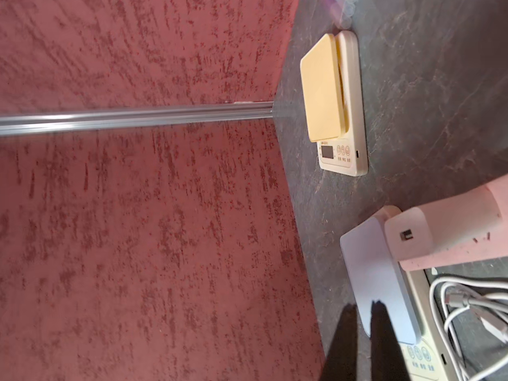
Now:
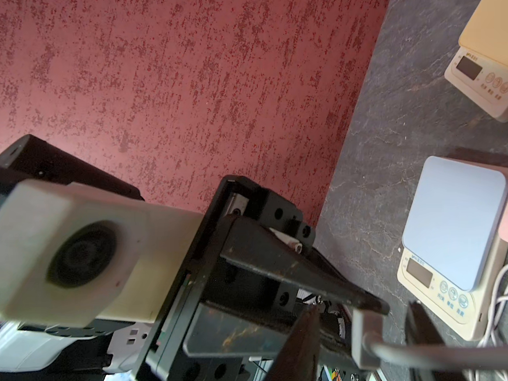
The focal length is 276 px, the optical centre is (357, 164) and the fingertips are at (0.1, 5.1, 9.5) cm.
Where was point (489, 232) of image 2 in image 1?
[394, 273]
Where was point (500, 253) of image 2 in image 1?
[419, 283]
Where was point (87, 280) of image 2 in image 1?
out of view
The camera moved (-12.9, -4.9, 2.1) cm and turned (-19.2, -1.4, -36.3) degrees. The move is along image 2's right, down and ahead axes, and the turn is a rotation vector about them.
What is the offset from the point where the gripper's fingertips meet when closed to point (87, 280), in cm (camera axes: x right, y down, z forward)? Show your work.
Match in image 1: out of view, so can't triangulate
Depth: about 9.0 cm
Right of the camera: about -8.8 cm
Down from the camera: about 3.5 cm
Offset = (right, down, depth) - fingertips = (-8.8, 3.5, 9.0) - (0.1, 5.1, 9.5) = (-8.9, -1.6, -0.5) cm
Would the fingertips close on that exact spot? no
